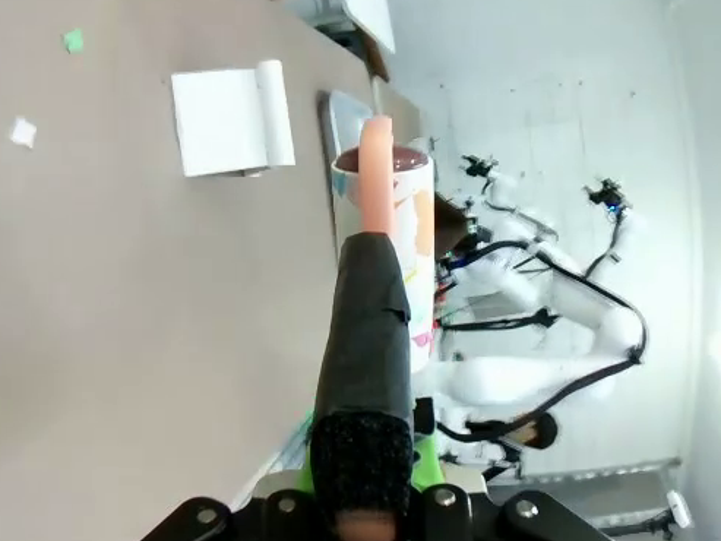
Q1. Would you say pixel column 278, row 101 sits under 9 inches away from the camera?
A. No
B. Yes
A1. A

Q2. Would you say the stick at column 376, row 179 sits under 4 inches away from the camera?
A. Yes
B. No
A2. B

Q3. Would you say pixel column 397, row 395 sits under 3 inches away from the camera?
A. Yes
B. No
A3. B

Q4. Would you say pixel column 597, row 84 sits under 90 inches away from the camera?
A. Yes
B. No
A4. B

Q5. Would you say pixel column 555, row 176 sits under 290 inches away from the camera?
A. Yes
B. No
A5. A

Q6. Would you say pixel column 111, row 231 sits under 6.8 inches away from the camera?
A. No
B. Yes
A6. A

